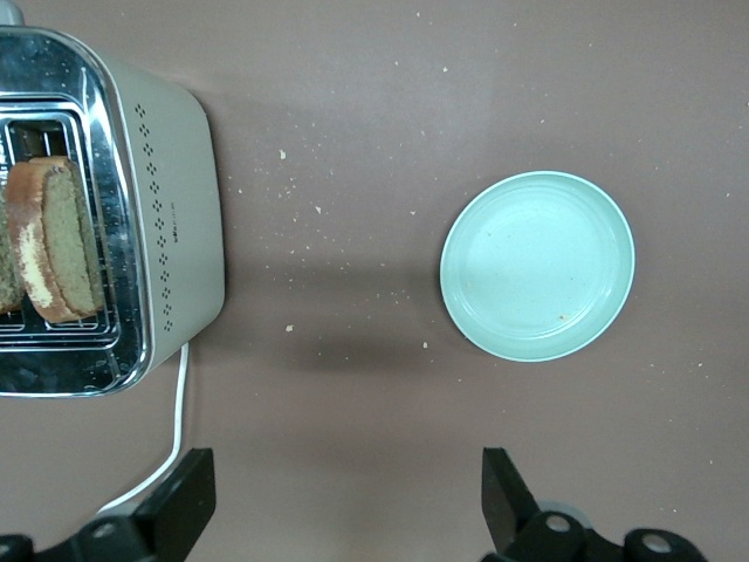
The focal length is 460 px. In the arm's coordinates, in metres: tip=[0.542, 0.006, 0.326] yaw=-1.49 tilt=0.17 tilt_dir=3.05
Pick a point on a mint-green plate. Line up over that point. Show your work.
Mint-green plate: pixel (536, 268)
Spot straight below the gripper: (377, 265)
Error right in the image ≈ 0.170 m
Error up in the image ≈ -0.006 m
Image right, in the arm's axes = (cos(yaw), sin(yaw)) = (cos(-1.49), sin(-1.49)) = (0.081, -0.997)
Image up, in the arm's axes = (-sin(yaw), cos(yaw)) = (0.997, 0.081)
Move = error right * image right + error up * image up = 0.170 * (0.081, -0.997) + (-0.006) * (0.997, 0.081) = (0.008, -0.170) m
Target = tip + move = (0.542, 0.006) + (0.008, -0.170) = (0.550, -0.164) m
Length of the move = sqrt(0.008^2 + (-0.170)^2) = 0.170 m
Lined up to begin with (within 0.02 m)? 0.170 >= 0.02, so no
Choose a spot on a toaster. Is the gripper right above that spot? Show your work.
Toaster: pixel (134, 131)
Spot straight below the gripper: (377, 265)
Error right in the image ≈ -0.156 m
Error up in the image ≈ 0.130 m
Image right, in the arm's axes = (cos(yaw), sin(yaw)) = (cos(-1.49), sin(-1.49)) = (0.081, -0.997)
Image up, in the arm's axes = (-sin(yaw), cos(yaw)) = (0.997, 0.081)
Move = error right * image right + error up * image up = -0.156 * (0.081, -0.997) + 0.130 * (0.997, 0.081) = (0.117, 0.166) m
Target = tip + move = (0.542, 0.006) + (0.117, 0.166) = (0.659, 0.172) m
Length of the move = sqrt(0.117^2 + 0.166^2) = 0.203 m
Lined up (within 0.02 m)? 0.203 >= 0.02, so no
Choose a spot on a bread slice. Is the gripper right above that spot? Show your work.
Bread slice: pixel (53, 240)
Spot straight below the gripper: (377, 265)
Error right in the image ≈ -0.180 m
Error up in the image ≈ 0.066 m
Image right, in the arm's axes = (cos(yaw), sin(yaw)) = (cos(-1.49), sin(-1.49)) = (0.081, -0.997)
Image up, in the arm's axes = (-sin(yaw), cos(yaw)) = (0.997, 0.081)
Move = error right * image right + error up * image up = -0.180 * (0.081, -0.997) + 0.066 * (0.997, 0.081) = (0.051, 0.185) m
Target = tip + move = (0.542, 0.006) + (0.051, 0.185) = (0.593, 0.191) m
Length of the move = sqrt(0.051^2 + 0.185^2) = 0.192 m
Lined up (within 0.02 m)? 0.192 >= 0.02, so no
